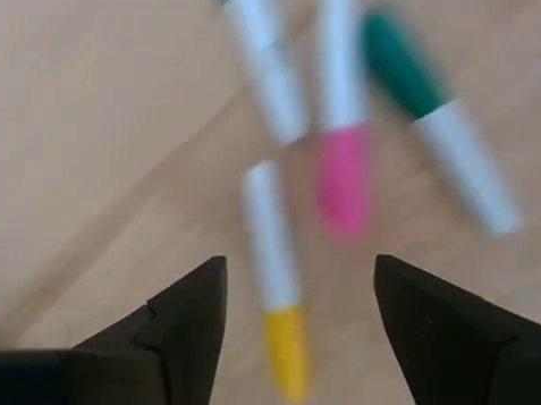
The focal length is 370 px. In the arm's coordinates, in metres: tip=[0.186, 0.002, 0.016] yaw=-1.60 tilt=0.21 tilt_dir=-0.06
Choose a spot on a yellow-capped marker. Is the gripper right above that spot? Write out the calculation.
Yellow-capped marker: at (276, 289)
Going straight down, the gripper lands at: (291, 246)
Error right in the picture ≈ -0.006 m
Error up in the picture ≈ -0.014 m
Picture right, in the arm's axes = (cos(yaw), sin(yaw)) = (cos(-1.60), sin(-1.60)) = (-0.029, -1.000)
Picture up, in the arm's axes = (-sin(yaw), cos(yaw)) = (1.000, -0.029)
Move = error right × picture right + error up × picture up = -0.006 × (-0.029, -1.000) + (-0.014) × (1.000, -0.029) = (-0.014, 0.006) m
New position = tip + move = (0.186, 0.002) + (-0.014, 0.006) = (0.172, 0.008) m
Length of the move = √((-0.014)² + 0.006²) = 0.015 m
Lined up (within 0.02 m)? 0.015 < 0.02, so yes
